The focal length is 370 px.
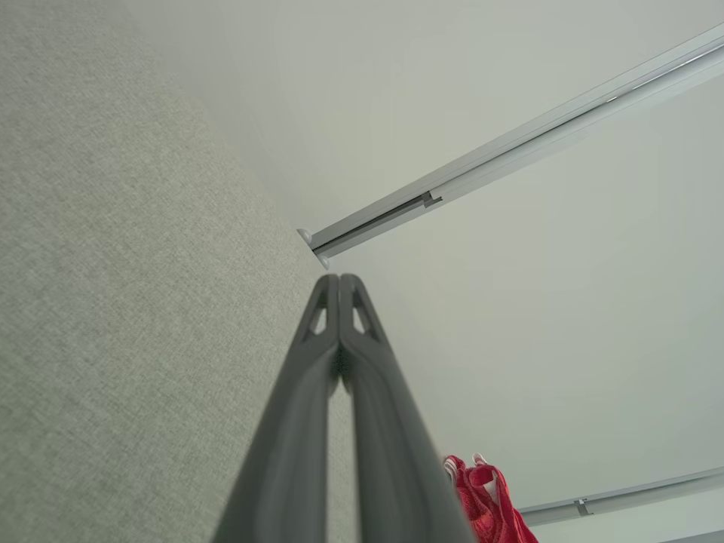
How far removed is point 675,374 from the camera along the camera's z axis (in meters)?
0.881

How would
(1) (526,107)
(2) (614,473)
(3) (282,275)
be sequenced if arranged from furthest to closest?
(2) (614,473)
(1) (526,107)
(3) (282,275)

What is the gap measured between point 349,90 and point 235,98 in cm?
20.7

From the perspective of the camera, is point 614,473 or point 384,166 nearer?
point 384,166

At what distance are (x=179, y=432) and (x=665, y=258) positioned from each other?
893mm

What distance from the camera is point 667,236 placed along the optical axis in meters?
0.717

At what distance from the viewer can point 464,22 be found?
1.844 feet

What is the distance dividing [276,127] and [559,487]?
1266 mm

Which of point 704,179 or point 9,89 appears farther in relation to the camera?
point 704,179

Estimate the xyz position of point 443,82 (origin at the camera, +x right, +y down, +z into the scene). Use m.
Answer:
(0.136, -0.314, 0.609)

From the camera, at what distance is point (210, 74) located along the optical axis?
0.629m

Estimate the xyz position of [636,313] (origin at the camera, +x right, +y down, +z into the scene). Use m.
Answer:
(0.588, 0.090, 0.810)

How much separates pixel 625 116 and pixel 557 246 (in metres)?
0.253

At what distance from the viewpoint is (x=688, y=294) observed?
2.545 ft

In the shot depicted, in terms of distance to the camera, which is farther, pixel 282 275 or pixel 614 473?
pixel 614 473

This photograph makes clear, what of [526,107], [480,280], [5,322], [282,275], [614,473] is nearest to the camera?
[5,322]

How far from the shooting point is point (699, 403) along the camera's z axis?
2.995 ft

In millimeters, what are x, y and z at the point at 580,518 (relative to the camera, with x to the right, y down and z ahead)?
(702, 796, 1211)

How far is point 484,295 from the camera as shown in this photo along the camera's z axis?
2.693 ft

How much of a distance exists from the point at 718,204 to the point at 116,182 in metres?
0.930

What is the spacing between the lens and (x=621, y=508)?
44.27 inches

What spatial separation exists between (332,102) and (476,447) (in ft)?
3.209

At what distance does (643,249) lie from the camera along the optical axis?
734 millimetres
